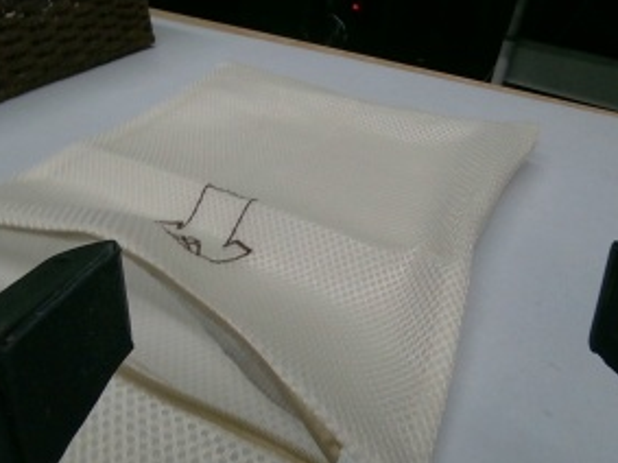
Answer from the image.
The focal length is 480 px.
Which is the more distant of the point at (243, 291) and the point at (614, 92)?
point at (614, 92)
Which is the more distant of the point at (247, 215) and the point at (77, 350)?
point at (247, 215)
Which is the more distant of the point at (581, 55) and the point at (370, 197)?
point at (581, 55)
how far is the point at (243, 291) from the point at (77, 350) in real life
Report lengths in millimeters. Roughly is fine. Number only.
156
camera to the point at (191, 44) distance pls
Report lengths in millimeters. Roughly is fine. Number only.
527
